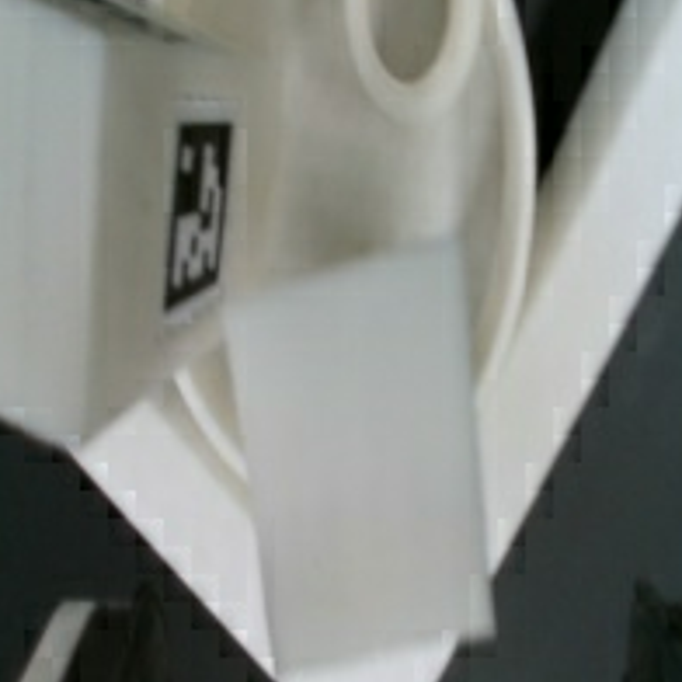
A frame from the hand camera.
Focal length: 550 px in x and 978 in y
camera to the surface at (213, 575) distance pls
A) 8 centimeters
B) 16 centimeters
B) 16 centimeters
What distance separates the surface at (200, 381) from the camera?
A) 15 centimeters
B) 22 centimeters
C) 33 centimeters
A) 15 centimeters
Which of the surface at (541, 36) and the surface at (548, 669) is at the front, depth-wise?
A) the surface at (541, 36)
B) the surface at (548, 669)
A) the surface at (541, 36)
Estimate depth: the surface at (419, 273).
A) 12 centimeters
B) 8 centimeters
B) 8 centimeters
